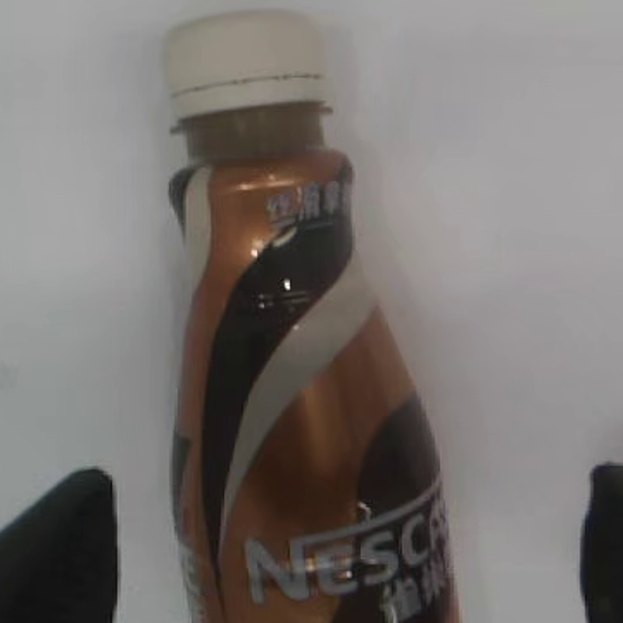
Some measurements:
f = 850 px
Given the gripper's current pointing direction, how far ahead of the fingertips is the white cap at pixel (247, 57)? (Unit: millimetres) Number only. 57
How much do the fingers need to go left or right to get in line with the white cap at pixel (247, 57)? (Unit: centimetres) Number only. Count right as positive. -1.8
